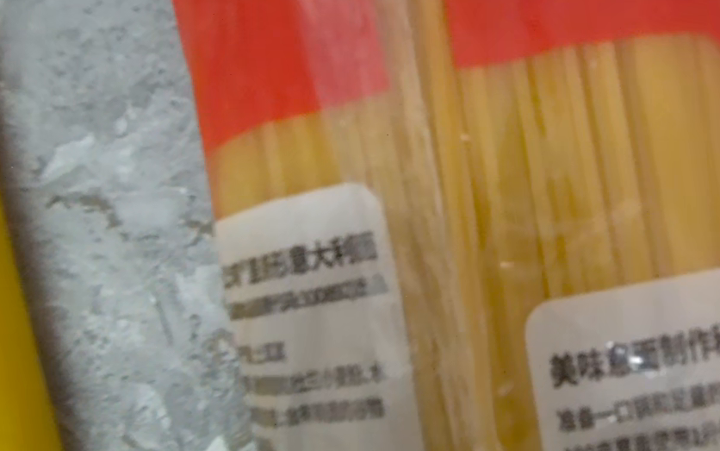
Point column 116, row 437: less than 5.6 cm from camera? Answer: No
Point column 541, row 145: less than 4 cm from camera? Answer: No
Point column 592, row 67: less than 4 cm from camera? Answer: No
Point column 71, row 109: less than 10 cm from camera? Answer: No
Point column 391, row 88: less than 20 cm from camera? Answer: Yes
Point column 375, row 41: less than 5 cm from camera? Answer: No
Depth estimate for point column 19, row 299, please. Round it. Answer: 14 cm
What's the distance between point column 71, row 109 and point column 391, row 88? Round it. Answer: 9 cm
